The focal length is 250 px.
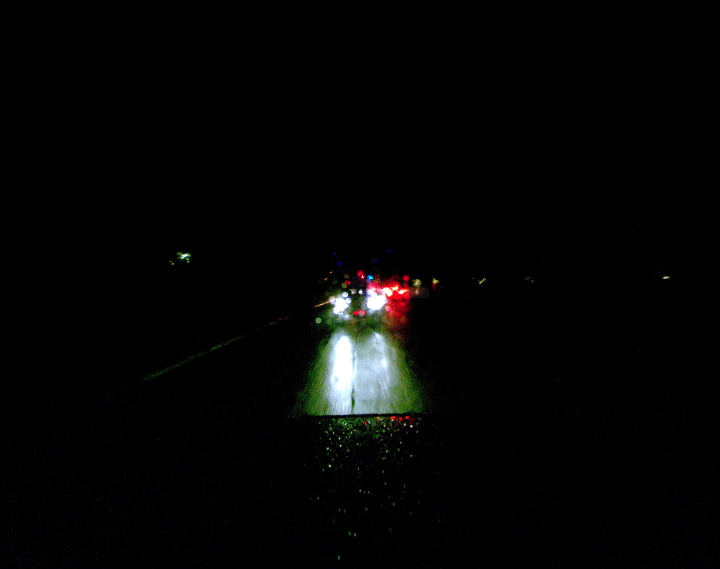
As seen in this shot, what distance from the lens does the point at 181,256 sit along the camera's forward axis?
110 feet

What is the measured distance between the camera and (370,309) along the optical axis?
1158 cm

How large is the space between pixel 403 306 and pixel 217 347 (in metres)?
14.7

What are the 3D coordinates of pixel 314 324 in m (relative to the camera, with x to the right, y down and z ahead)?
(-2.18, 1.74, 11.85)

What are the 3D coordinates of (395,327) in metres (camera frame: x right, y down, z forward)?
(1.40, 1.63, 10.38)

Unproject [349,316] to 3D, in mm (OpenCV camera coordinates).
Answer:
(-496, 1235, 10634)

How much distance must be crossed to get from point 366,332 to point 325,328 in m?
2.16

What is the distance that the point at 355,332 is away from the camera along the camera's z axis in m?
9.50

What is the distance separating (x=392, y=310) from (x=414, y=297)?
15011mm

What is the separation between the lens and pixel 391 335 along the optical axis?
8.68 metres

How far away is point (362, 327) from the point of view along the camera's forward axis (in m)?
10.5

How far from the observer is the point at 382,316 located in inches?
553

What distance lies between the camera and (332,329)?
10162mm

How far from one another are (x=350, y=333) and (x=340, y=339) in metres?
1.09

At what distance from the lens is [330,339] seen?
27.5ft

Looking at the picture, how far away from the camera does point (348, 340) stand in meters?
8.01
